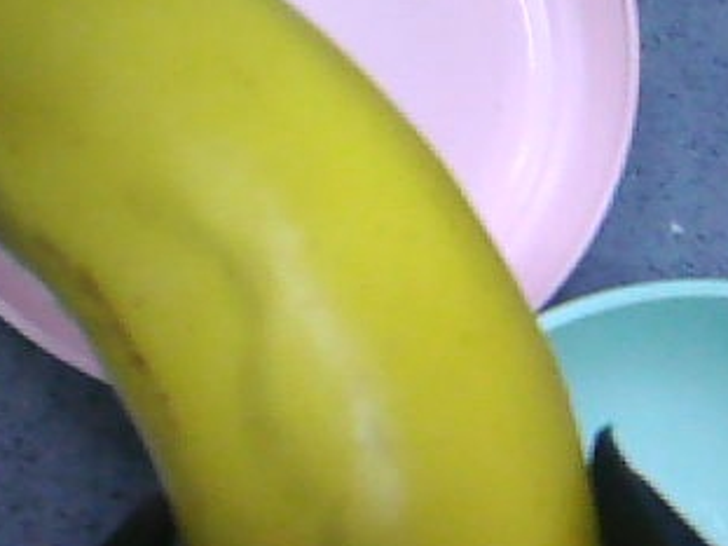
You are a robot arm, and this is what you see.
How far off is the surface at column 193, row 406 from the surface at column 361, row 422? -> 13 mm.
Could you estimate how far the surface at column 193, row 406 is from the camera? -> 89 mm.
Depth check: which is nearer the camera, the surface at column 108, row 223 or the surface at column 602, row 235? -> The surface at column 108, row 223.
Less than 200 mm from the camera: is that where the surface at column 120, row 345 is? Reply YES or NO. -> YES.
